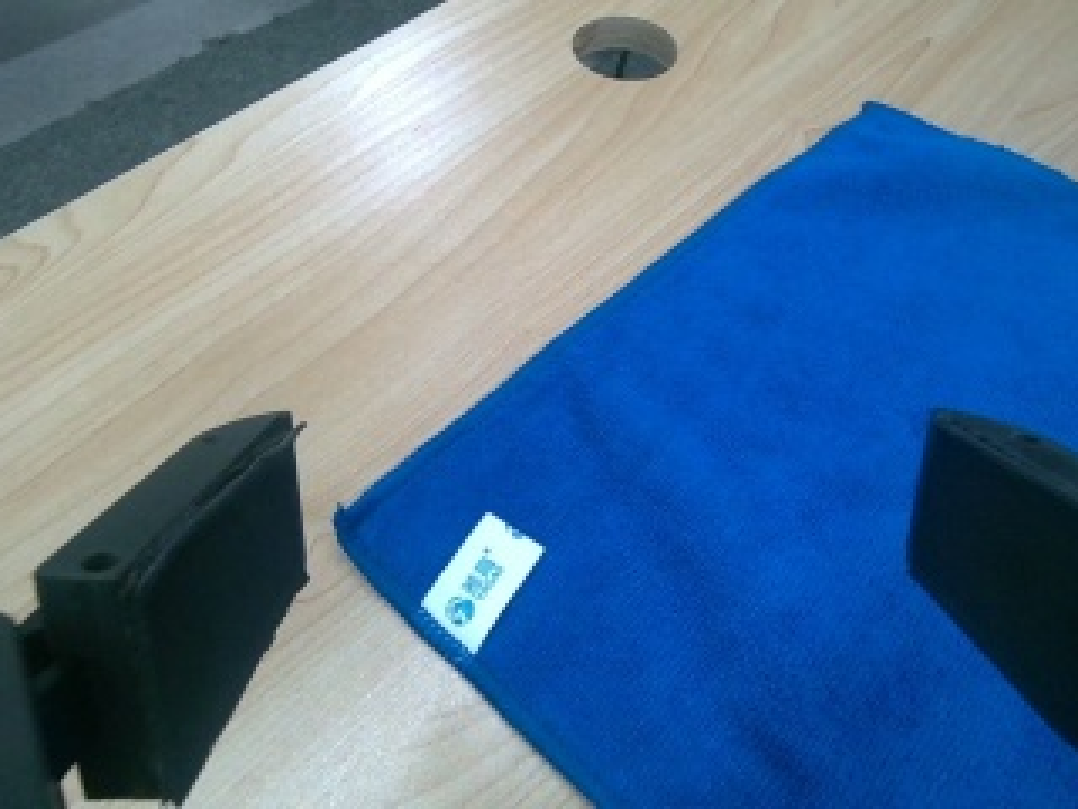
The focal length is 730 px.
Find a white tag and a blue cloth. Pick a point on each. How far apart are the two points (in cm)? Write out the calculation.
White tag: pixel (496, 554), depth ≈ 21.1 cm
Blue cloth: pixel (722, 662), depth ≈ 19.7 cm
Difference in the image plane ≈ 6.7 cm
Depth difference = 21.1 − 19.7 = 1.4 cm
Distance = √(difference in the image plane² + depth difference²) = √(6.7² + 1.4²) = 6.8 cm
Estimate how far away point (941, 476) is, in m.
0.093
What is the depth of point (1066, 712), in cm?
7.4
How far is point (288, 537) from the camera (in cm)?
9.1
